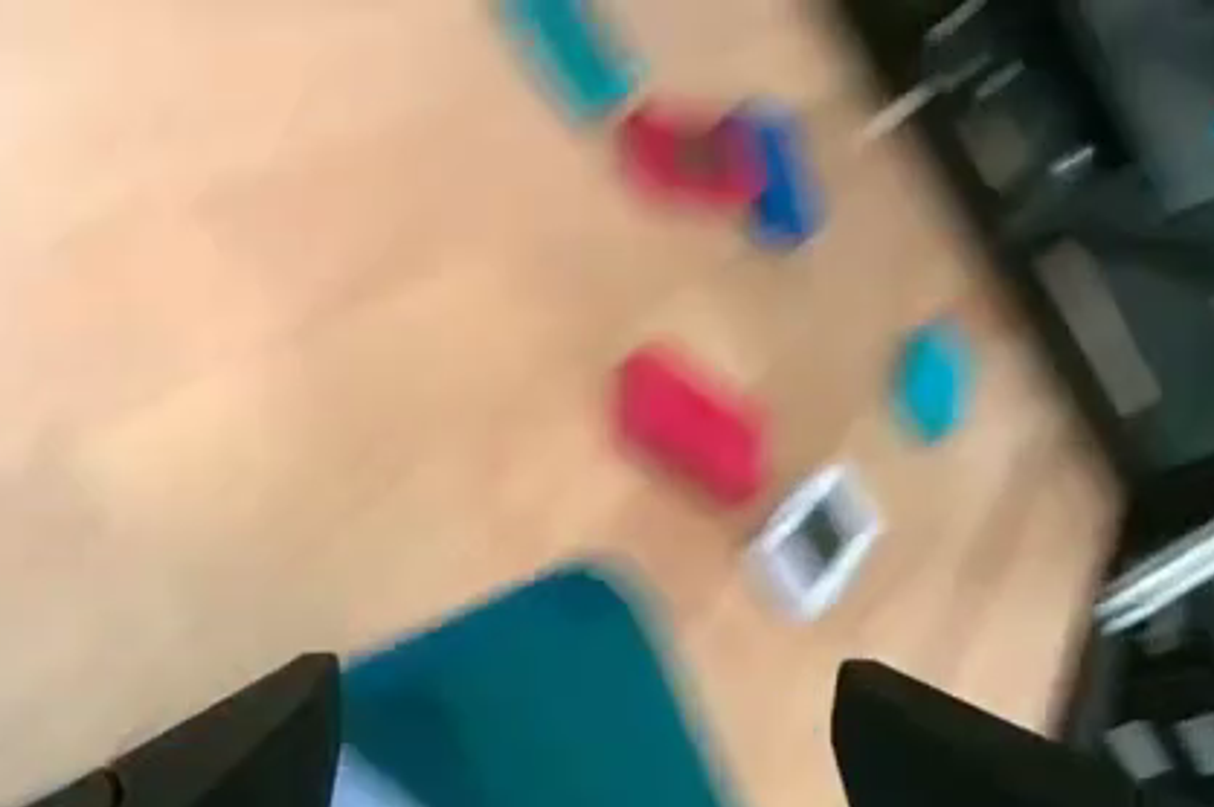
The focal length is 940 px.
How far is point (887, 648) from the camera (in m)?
0.40
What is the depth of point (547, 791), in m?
0.24
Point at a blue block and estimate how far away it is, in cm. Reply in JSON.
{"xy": [788, 207], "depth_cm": 42.9}
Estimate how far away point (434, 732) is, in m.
0.24
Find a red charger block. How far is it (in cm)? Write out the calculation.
Pixel: (683, 422)
Endpoints: (620, 377), (762, 474)
Size in pixels = √((762 - 620)² + (474 - 377)²) = 172 px
True size ≈ 6.4 cm
Distance = focal length × true size / size in pixels = 940 × 6.4 / 172 = 35.0 cm
